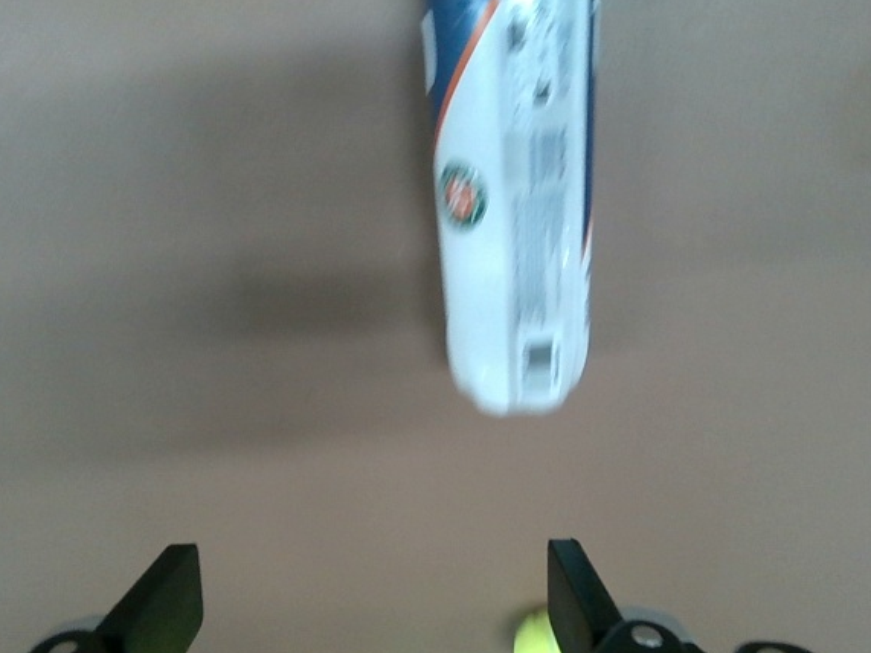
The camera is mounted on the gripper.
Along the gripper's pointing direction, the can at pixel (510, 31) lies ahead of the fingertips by 80 mm.
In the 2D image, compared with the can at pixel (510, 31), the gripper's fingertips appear lower.
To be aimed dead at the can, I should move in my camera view up.
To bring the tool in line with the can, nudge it right.
